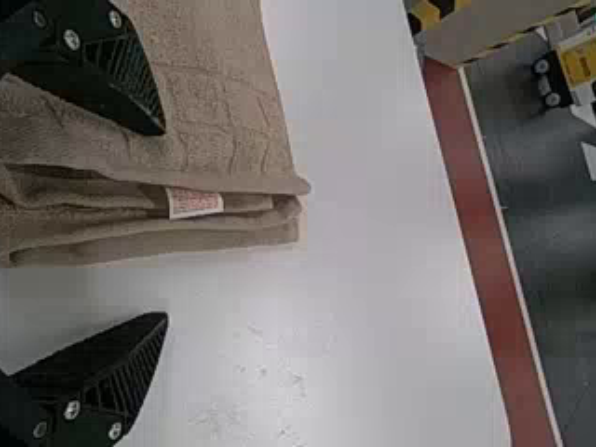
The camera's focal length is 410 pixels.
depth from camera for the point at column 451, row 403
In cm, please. 35.1 centimetres
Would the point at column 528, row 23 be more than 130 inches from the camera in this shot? No
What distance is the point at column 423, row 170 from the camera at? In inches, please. 15.7 inches
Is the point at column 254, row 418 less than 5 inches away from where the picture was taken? No
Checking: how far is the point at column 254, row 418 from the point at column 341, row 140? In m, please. 0.208 metres
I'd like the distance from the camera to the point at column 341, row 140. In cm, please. 32.2 centimetres
